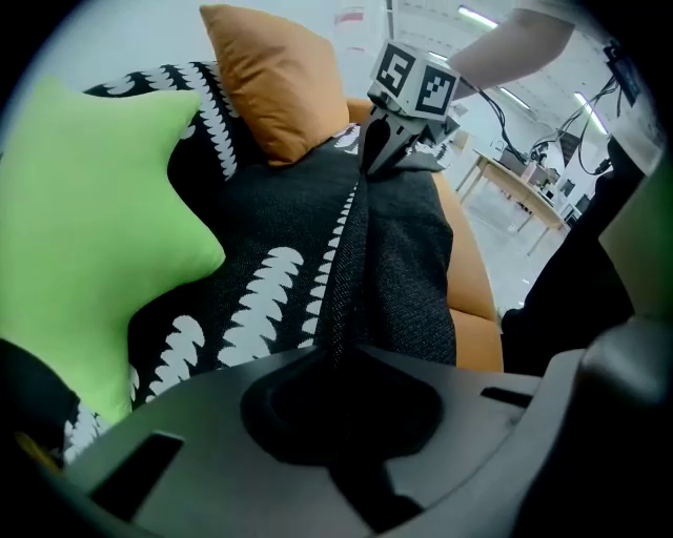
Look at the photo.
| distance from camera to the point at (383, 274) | 16.5 cm |
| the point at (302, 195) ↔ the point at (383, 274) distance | 17.9 cm |
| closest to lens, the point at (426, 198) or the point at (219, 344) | the point at (219, 344) |
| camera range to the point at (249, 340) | 11.5 cm |
